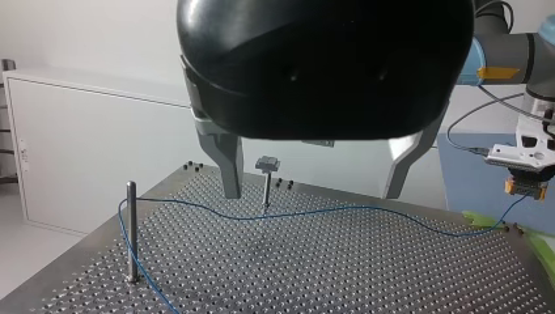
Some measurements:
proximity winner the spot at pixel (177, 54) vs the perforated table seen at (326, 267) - the perforated table seen at (326, 267)
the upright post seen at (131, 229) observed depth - 1.8 ft
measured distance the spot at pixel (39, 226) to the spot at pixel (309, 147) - 4.4 ft
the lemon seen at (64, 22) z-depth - not in the image
